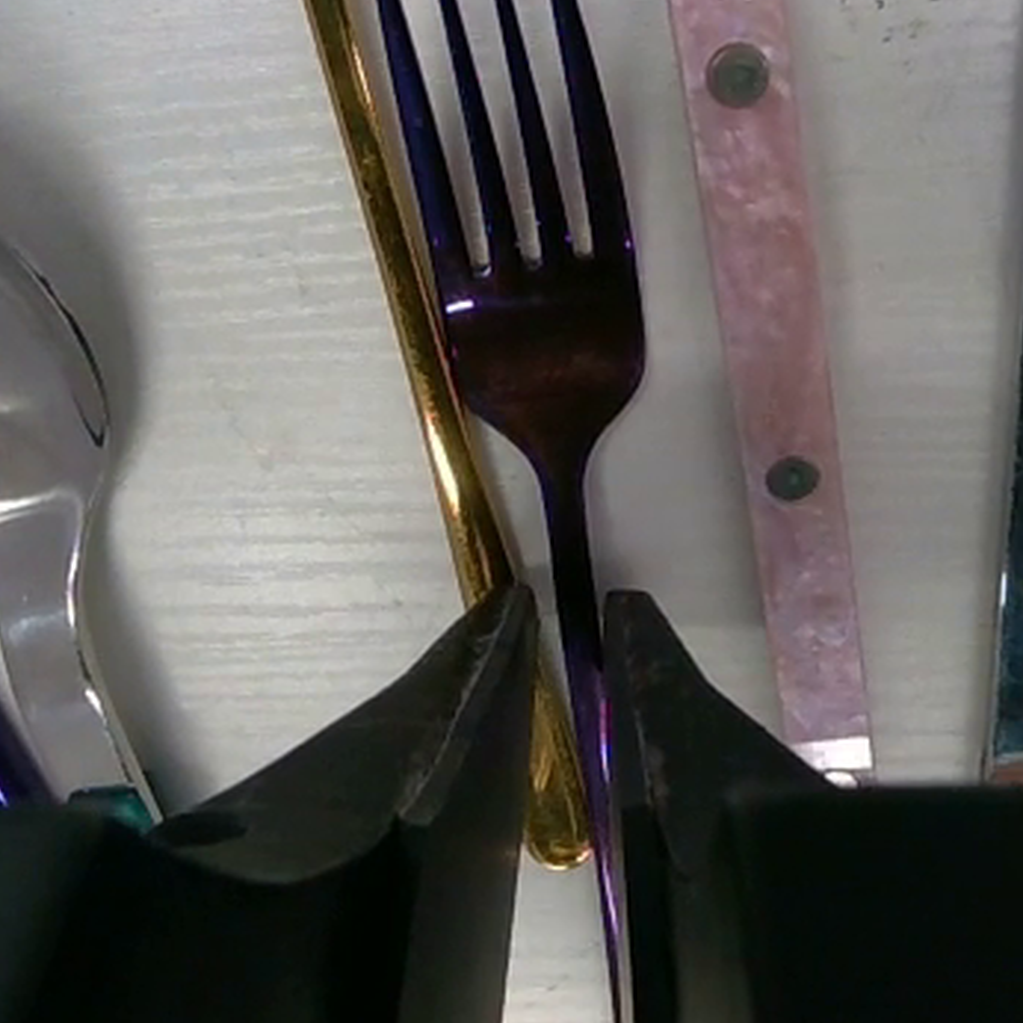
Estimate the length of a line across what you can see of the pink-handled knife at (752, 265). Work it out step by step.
Actual size ≈ 1.2 cm
Edge pixels: (715, 271), (817, 255)
Size in the image = √((817 − 715)² + (271 − 255)²) = 103 px
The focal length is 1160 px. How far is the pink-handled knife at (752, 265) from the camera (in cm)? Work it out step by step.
Distance from the camera = focal length × actual size ÷ size in the image = 1160 × 1.2 ÷ 103 = 13.5 cm
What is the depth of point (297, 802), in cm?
7.7
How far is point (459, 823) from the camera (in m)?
0.081
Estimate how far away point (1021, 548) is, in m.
0.144
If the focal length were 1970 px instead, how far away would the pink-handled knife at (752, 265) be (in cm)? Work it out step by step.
Distance from the camera = focal length × actual size ÷ size in the image = 1970 × 1.2 ÷ 103 = 23.0 cm
